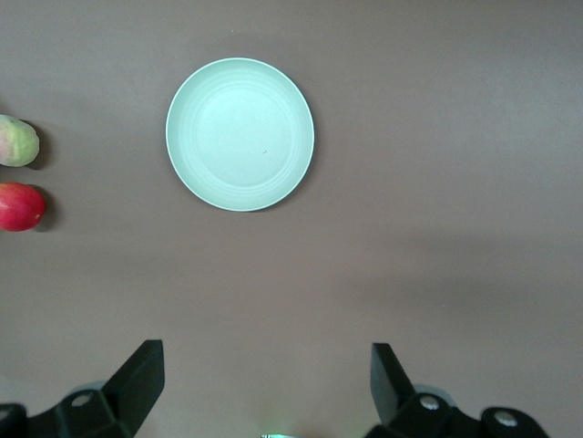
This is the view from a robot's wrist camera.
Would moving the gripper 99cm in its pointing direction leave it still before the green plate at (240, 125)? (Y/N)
N.
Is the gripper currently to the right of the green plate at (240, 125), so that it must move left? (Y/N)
Y.
